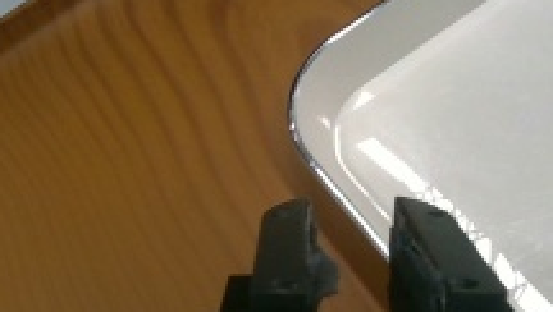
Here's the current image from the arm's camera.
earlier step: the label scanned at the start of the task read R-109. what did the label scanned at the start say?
the label said R-109.
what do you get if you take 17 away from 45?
45 minus 17 is 28.
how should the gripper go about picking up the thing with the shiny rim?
pinch it firmly by the rim and lift slowly, keeping it level so it doesn't tip.
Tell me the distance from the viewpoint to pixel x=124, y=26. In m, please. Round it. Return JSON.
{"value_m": 0.23}
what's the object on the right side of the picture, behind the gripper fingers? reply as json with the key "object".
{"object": "tray"}
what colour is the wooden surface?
warm orangey brown
